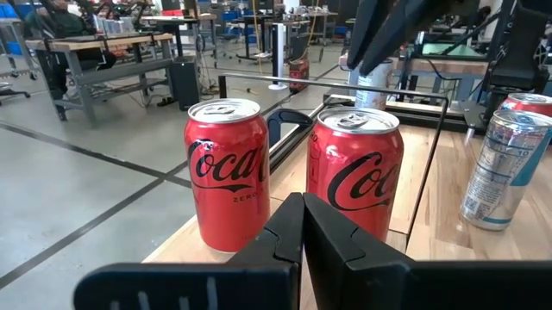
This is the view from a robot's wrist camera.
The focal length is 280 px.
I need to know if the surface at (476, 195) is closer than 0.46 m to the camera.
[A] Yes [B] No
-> [A]
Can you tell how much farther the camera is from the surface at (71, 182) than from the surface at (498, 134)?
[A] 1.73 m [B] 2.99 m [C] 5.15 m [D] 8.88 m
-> [A]
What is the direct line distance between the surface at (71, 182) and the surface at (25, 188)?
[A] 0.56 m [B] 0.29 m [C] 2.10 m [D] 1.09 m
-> [B]
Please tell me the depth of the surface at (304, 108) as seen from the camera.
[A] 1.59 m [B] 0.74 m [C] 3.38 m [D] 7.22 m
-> [C]
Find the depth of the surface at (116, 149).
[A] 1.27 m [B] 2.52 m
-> [B]
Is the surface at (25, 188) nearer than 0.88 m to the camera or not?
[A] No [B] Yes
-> [A]
